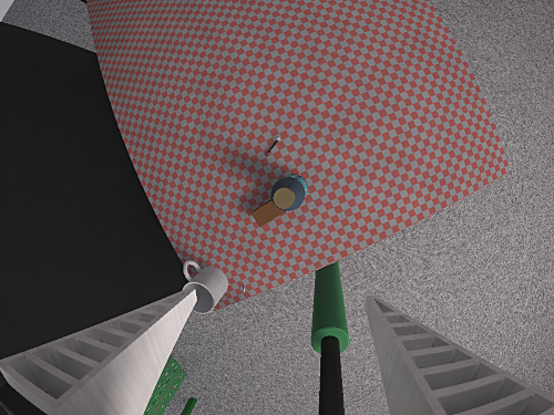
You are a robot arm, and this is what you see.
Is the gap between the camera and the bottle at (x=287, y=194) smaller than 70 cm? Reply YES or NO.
YES.

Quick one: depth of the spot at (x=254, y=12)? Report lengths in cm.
The spot at (x=254, y=12) sits about 45.8 cm away.

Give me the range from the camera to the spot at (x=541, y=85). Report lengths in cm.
101.1 cm from the camera.

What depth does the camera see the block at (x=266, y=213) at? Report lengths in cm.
Close to 48.6 cm.

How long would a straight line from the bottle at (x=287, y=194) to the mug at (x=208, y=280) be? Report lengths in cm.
About 27.0 cm apart.

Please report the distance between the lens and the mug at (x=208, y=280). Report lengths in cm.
Maybe 51.5 cm.

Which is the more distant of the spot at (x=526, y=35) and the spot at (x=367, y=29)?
My answer is the spot at (x=526, y=35).

